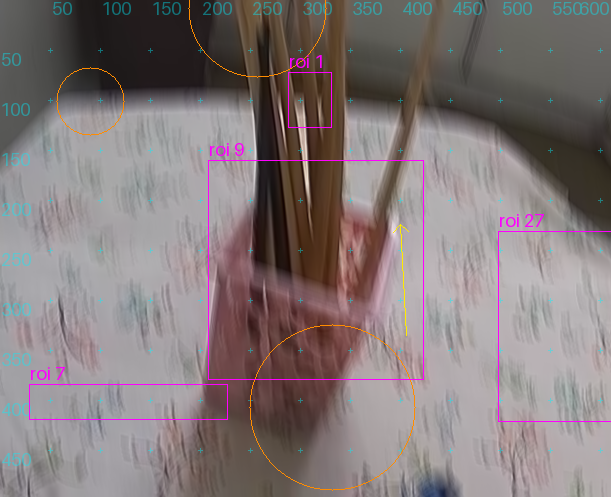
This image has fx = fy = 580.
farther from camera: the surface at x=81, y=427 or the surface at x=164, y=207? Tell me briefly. I'd go with the surface at x=164, y=207.
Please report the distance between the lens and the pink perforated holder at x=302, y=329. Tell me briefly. It's 25.6 cm away.
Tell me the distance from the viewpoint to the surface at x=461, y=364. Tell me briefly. Looks like 36.9 cm.
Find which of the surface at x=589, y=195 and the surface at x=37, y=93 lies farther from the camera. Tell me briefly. The surface at x=589, y=195 is the more distant one.
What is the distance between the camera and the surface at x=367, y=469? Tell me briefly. The camera is 29.7 cm from the surface at x=367, y=469.
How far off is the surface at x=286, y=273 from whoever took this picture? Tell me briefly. Roughly 28.9 cm from the viewpoint.
